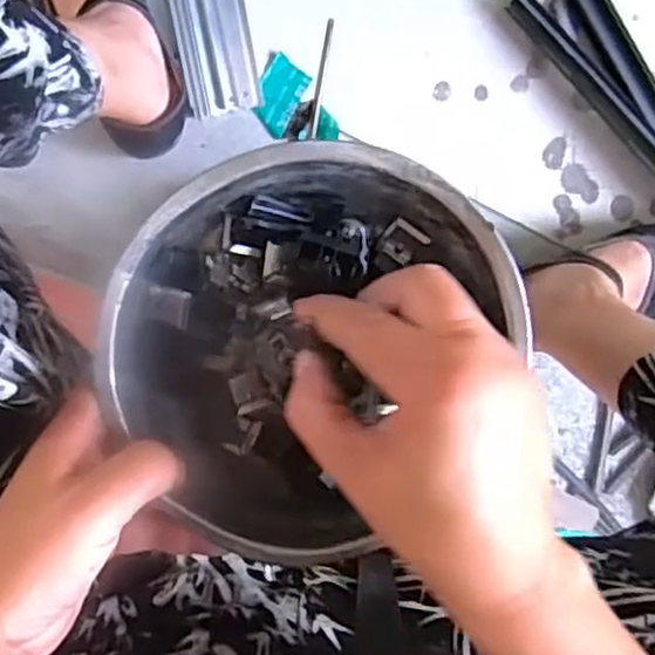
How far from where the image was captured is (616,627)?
0.32 m

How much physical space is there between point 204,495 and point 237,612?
0.06 m

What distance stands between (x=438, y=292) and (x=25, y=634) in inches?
8.03

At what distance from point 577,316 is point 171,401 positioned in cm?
40.3

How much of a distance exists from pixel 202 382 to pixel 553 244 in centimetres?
51.8

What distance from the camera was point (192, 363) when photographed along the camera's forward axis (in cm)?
38.5

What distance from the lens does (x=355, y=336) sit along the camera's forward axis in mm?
312

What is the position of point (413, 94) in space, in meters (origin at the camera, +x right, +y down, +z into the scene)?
(0.082, -0.225, 0.764)

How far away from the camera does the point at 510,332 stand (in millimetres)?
354

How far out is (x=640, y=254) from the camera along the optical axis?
2.471ft

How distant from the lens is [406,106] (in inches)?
30.20

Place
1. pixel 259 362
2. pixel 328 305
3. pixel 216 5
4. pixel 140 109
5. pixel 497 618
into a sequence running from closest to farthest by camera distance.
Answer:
pixel 497 618
pixel 328 305
pixel 259 362
pixel 140 109
pixel 216 5

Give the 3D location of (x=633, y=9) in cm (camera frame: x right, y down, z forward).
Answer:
(29.1, -30.4, 76.8)

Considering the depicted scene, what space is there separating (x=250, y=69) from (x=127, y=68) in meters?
0.16

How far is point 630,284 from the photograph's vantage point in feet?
2.48

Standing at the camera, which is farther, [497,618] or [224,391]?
[224,391]

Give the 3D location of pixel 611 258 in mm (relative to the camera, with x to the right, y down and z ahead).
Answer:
(256, -64, 744)

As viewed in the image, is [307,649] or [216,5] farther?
[216,5]

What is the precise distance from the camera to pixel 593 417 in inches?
33.15

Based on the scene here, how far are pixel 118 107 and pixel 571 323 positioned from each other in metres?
0.40

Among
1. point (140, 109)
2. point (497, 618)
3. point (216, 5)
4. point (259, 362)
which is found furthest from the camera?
point (216, 5)

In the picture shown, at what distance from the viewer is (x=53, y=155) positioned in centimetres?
69.9

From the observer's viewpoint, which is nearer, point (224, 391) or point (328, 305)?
point (328, 305)
